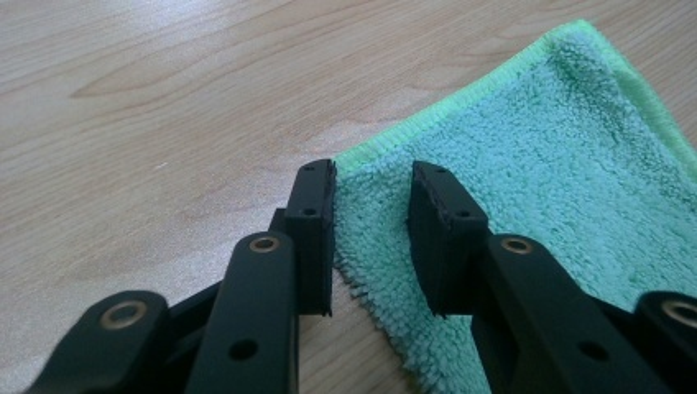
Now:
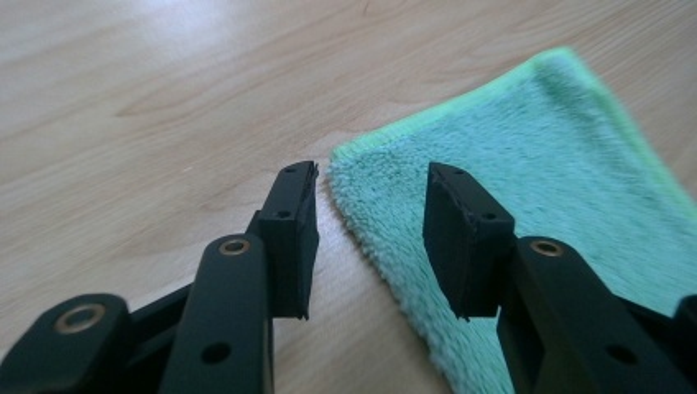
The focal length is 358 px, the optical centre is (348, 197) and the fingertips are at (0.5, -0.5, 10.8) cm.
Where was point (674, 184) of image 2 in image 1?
out of view
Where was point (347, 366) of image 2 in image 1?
out of view
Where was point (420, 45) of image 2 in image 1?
[440, 21]
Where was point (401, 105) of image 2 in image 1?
[421, 92]
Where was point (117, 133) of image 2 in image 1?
[72, 119]
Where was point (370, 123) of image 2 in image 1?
[385, 113]
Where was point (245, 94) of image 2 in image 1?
[235, 73]
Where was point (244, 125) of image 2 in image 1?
[232, 112]
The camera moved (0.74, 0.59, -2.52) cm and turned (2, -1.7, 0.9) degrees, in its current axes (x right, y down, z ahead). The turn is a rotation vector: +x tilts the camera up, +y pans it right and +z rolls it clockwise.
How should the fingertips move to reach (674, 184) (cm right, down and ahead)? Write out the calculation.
Same point in image 1: out of view, so can't triangulate
Estimated depth ≈ 15.5 cm
Right of the camera ≈ 14.3 cm
Down from the camera ≈ -0.6 cm
Offset = (right, down, depth) − fingertips = (14.3, -0.6, 15.5) − (0.5, -0.5, 10.8) = (13.8, -0.1, 4.7) cm
If I closed now, would that point be between the fingertips? no
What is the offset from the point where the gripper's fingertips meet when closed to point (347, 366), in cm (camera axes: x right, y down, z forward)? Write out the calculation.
Same point in image 1: out of view, so can't triangulate
Estimated depth ≈ 11.7 cm
Right of the camera = (x − centre x) × depth ÷ focal length = (347 − 348) × 11.7 ÷ 358 = 0.0 cm
Down from the camera = (y − centre y) × depth ÷ focal length = (366 − 197) × 11.7 ÷ 358 = 5.5 cm
Offset = (right, down, depth) − fingertips = (0.0, 5.5, 11.7) − (0.5, -0.5, 10.8) = (-0.5, 6.0, 0.9) cm
If I closed now, would that point be between the fingertips? no
